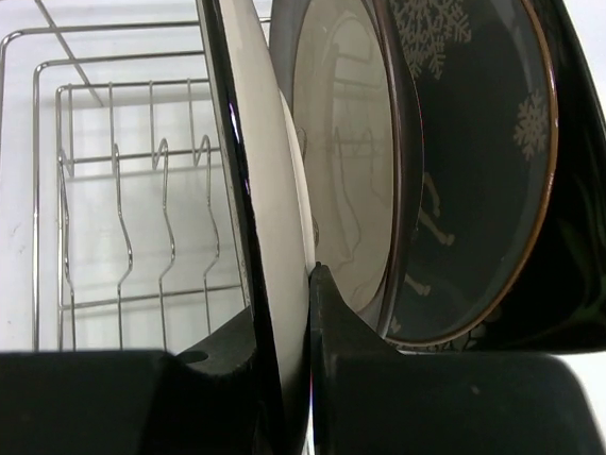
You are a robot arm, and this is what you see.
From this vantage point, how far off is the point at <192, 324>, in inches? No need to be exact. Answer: Around 13 inches.
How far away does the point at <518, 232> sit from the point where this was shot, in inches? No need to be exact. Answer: Around 6 inches.
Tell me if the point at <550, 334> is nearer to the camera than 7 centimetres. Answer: Nope.
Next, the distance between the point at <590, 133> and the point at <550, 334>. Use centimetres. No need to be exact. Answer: Around 8 centimetres.
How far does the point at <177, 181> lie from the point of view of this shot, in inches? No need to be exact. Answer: Around 14 inches.
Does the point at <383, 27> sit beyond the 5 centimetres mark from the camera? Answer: Yep.
